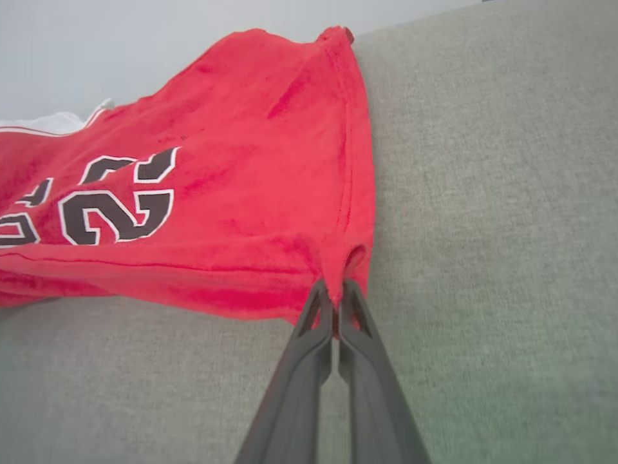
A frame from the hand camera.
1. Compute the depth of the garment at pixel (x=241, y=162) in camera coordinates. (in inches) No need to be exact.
Maybe 9 inches.
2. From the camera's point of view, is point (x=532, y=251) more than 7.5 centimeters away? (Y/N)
Y
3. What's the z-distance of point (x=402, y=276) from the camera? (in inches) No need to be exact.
About 7 inches from the camera.
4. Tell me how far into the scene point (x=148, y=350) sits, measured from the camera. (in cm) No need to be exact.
Depth: 20 centimeters.
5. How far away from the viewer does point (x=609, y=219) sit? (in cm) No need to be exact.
I'd estimate 15 centimeters.
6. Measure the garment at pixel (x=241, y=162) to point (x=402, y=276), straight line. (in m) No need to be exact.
roughly 0.13 meters
